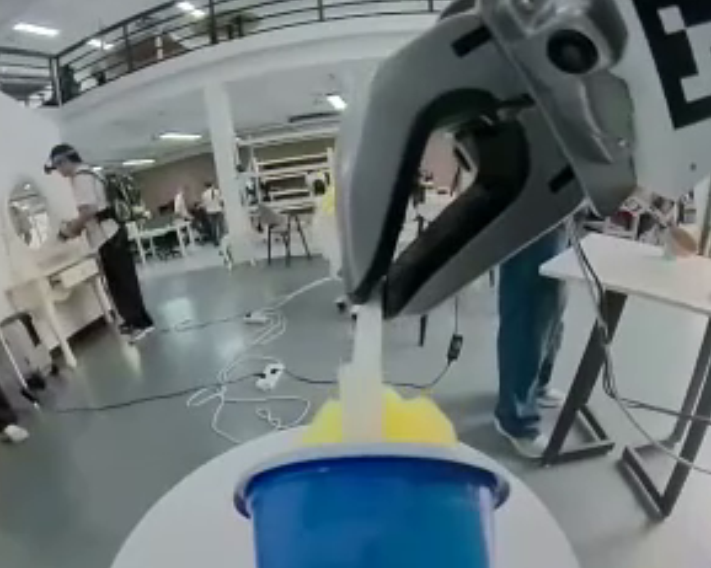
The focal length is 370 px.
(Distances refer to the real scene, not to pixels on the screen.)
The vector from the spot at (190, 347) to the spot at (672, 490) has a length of 9.3 feet.
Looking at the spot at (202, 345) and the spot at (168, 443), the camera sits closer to the spot at (168, 443).
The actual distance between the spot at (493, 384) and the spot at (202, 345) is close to 6.5 feet.
